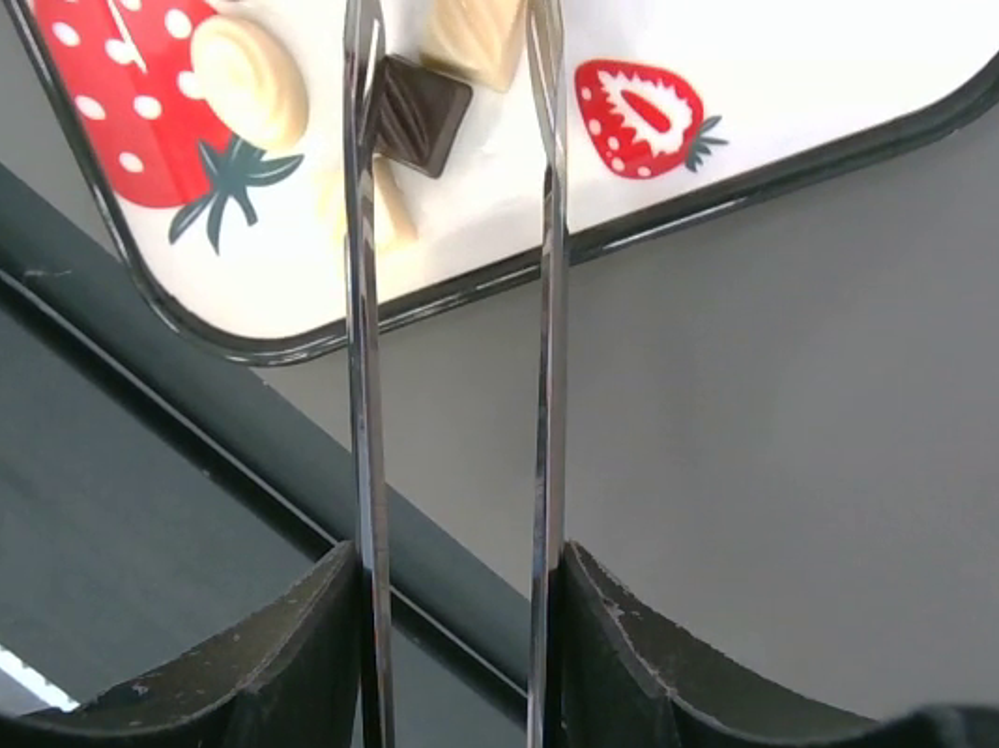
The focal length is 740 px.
Taking min over x of the image's centre point and the white strawberry tray @ (696, 98), which would be picked, the object or the centre?
(1) the object
(2) the centre
2

To hide the part of the white strawberry tray @ (696, 98), which half of the photo should you cover, the right or left?
(1) left
(2) right
2

